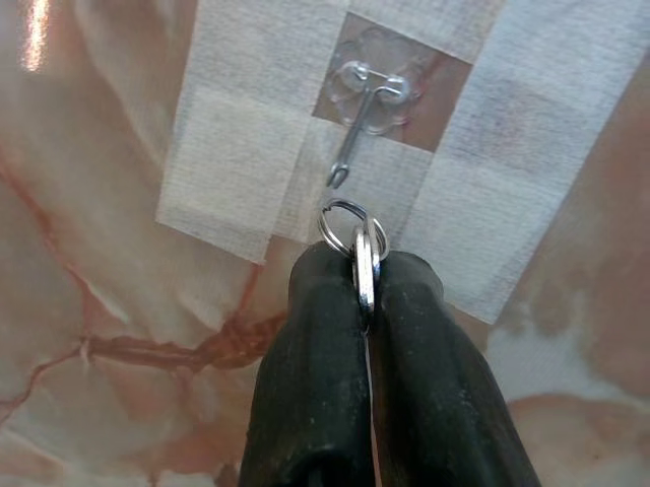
The camera's distance to the small metal hook at (359, 130) comes out to ten centimetres.
Comparing the surface at (160, 436) and the surface at (545, 77), the smaller distance from the camera belongs to the surface at (545, 77).
In this image, the depth of the surface at (629, 374) is roughly twelve centimetres.
The Euclidean distance from the surface at (629, 374) to the surface at (160, 436) measures sixteen centimetres.
In this image, the depth of the surface at (492, 135) is roughly ten centimetres.
